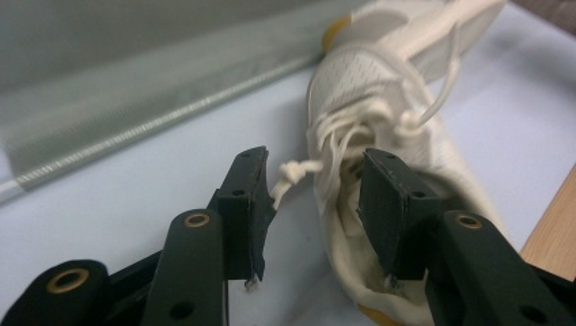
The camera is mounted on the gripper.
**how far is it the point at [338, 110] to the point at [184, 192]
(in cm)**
Around 9.8 centimeters.

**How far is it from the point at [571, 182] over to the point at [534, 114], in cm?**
Around 7.1 centimeters.

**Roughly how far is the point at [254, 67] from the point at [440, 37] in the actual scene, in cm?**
Around 13.6 centimeters.

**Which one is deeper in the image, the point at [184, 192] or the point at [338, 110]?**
The point at [184, 192].

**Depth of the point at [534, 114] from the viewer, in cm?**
Around 26.6 centimeters.

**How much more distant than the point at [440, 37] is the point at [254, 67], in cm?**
Around 3.3 centimeters.

